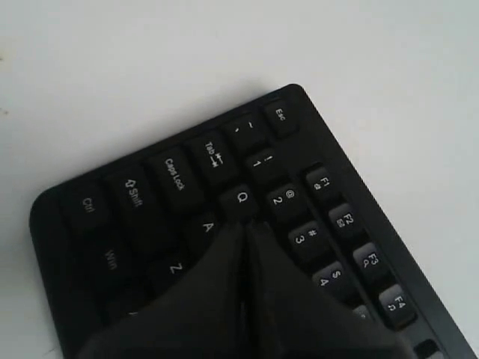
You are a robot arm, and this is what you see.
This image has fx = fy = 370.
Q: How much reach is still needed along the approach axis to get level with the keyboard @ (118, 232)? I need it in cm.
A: 3.3 centimetres
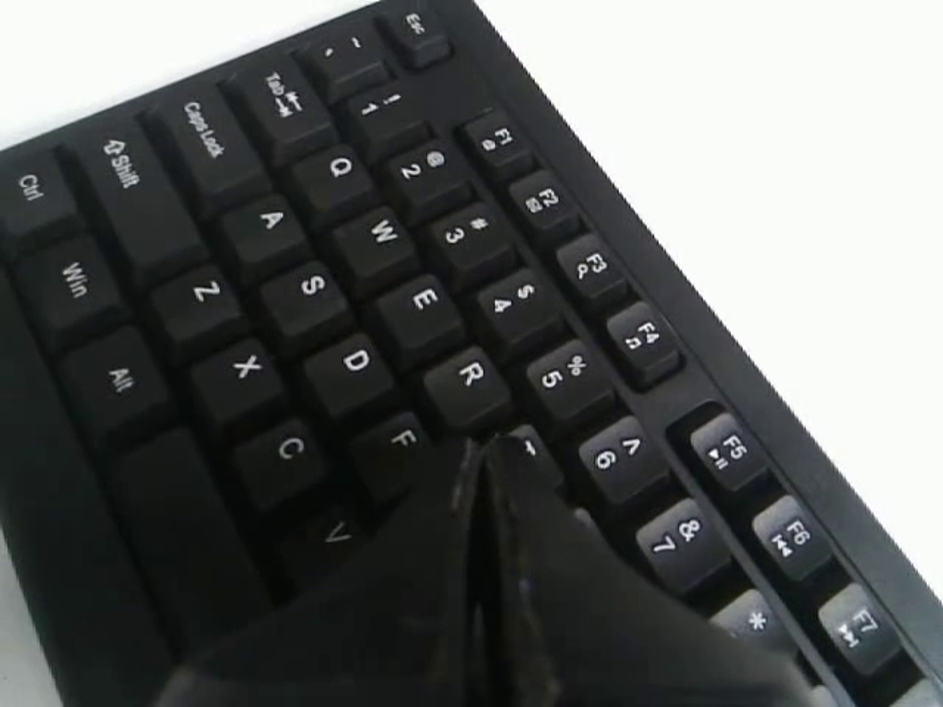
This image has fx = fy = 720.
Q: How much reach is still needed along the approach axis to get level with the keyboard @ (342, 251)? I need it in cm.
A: 4.9 centimetres
